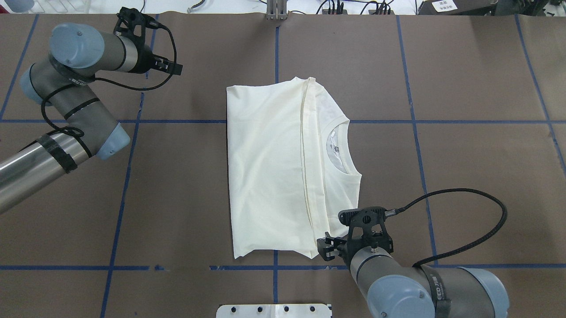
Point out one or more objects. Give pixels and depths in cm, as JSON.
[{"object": "grey metal clamp bracket", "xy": [276, 9], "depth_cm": 99.1}, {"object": "black cables bundle", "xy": [382, 7], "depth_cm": 112.4}, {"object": "white wire rack", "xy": [40, 6], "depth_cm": 115.8}]
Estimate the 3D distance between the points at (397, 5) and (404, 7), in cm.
2.7
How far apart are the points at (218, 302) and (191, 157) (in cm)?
38.0
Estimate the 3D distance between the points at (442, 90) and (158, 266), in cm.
93.3
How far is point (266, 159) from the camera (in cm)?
84.6
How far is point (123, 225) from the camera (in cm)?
79.0
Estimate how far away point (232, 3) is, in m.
1.198
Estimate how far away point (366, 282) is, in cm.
45.9
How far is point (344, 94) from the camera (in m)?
0.932
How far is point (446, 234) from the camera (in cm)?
79.0
